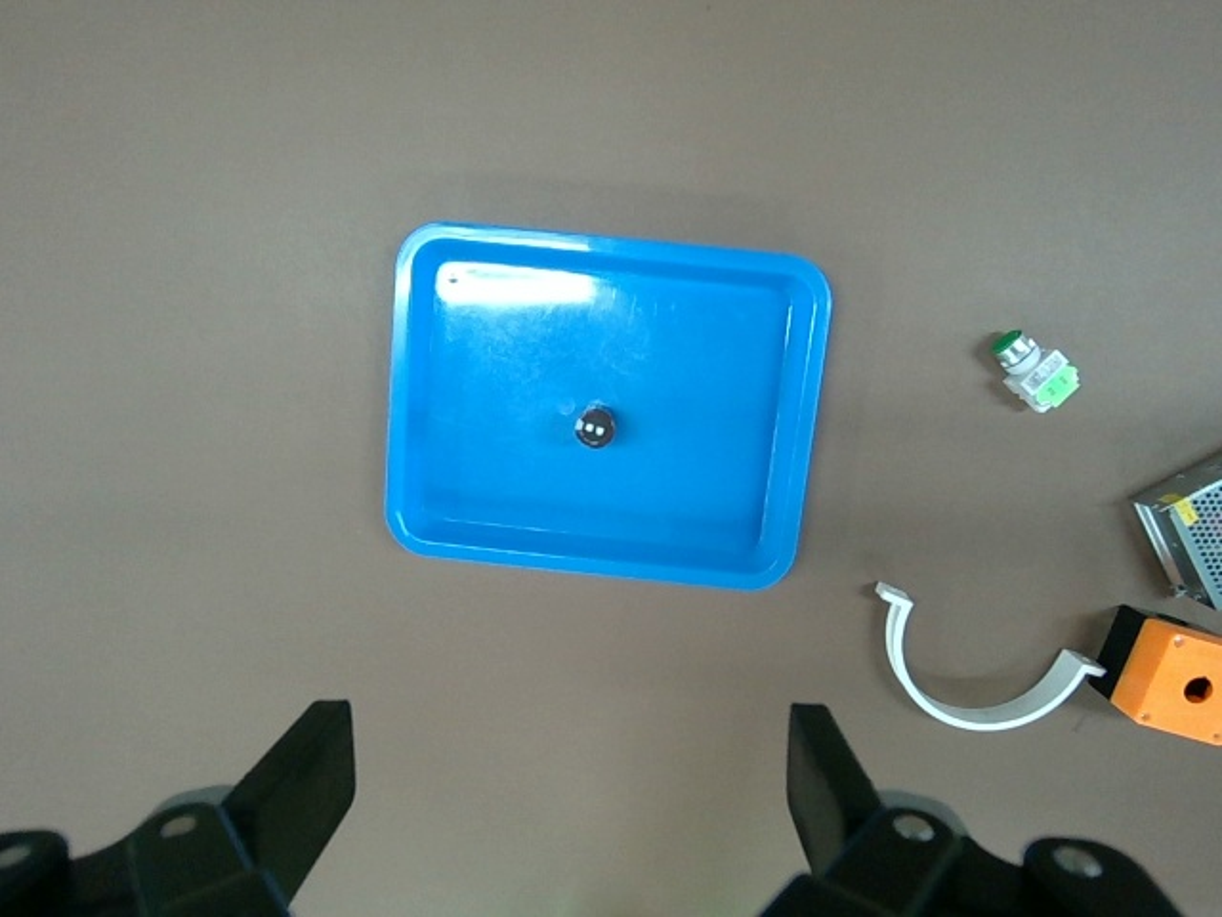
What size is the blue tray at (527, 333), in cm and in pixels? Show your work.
Physical size ~ 33.5 cm
Opposite edges: (391, 384), (814, 427)
Apparent size = sqrt((814 - 391)**2 + (427 - 384)**2) = 425 px
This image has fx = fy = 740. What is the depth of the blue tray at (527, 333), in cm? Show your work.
Depth = focal length * physical size / apparent size = 740 * 33.5 / 425 = 58.3 cm
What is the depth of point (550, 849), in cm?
68.0
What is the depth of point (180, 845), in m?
0.10
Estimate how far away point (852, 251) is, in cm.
57.8
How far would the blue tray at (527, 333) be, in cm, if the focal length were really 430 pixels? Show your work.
Depth = focal length * physical size / apparent size = 430 * 33.5 / 425 = 33.9 cm
